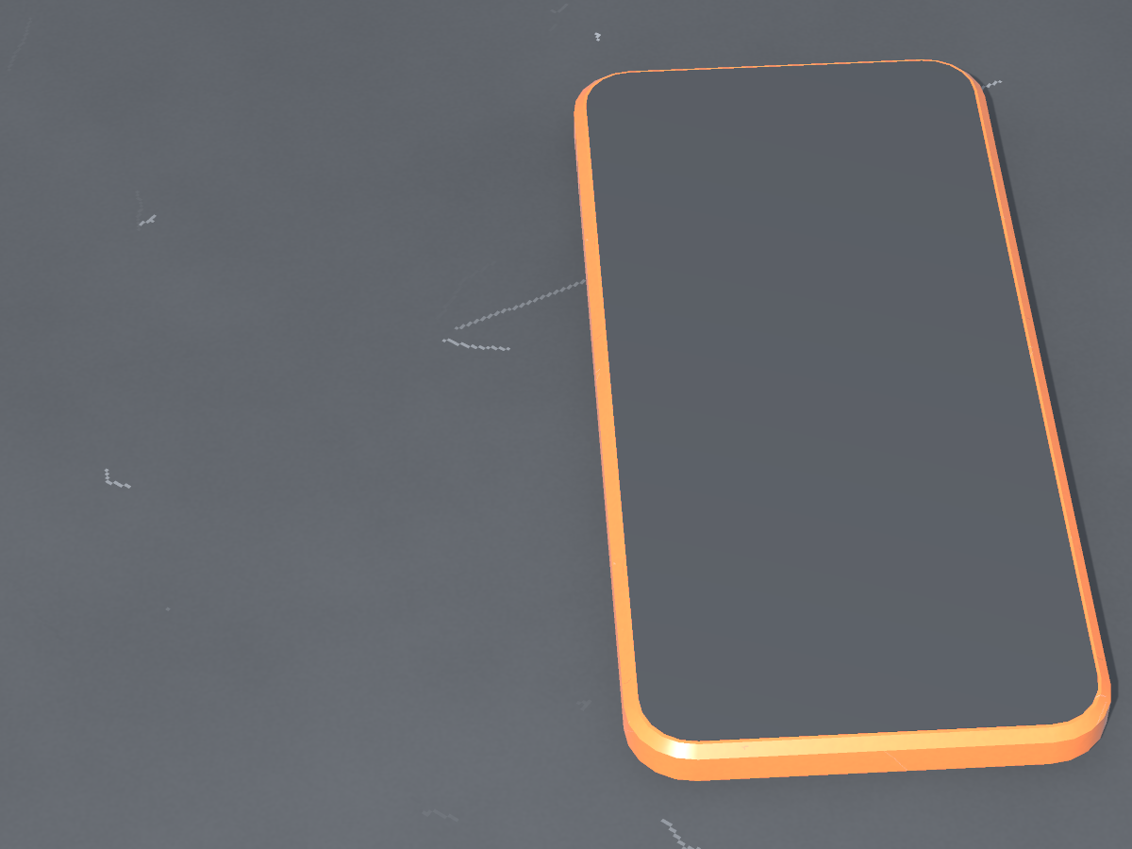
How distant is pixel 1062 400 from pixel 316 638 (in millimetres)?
121

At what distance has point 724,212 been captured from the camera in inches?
19.71

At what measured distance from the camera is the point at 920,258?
49.4 centimetres

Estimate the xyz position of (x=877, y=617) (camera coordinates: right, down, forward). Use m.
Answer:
(0.044, 0.027, 0.446)

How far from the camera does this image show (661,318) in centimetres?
48.5

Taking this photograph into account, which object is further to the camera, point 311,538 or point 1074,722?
point 311,538

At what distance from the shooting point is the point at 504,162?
1.707ft

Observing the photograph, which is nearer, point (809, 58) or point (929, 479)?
point (929, 479)

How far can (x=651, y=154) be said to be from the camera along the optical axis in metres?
0.510

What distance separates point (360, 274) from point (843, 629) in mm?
107

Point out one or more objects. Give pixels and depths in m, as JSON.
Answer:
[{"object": "phone", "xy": [825, 429], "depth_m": 0.470}]

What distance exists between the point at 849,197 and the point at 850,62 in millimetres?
33

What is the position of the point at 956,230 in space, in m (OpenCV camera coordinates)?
(0.062, -0.031, 0.498)

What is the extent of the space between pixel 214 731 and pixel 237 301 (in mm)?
84

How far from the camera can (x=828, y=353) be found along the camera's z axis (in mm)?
480

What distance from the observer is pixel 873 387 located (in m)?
0.475

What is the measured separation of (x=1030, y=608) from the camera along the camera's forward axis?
0.447 metres

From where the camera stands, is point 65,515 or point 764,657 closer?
point 764,657
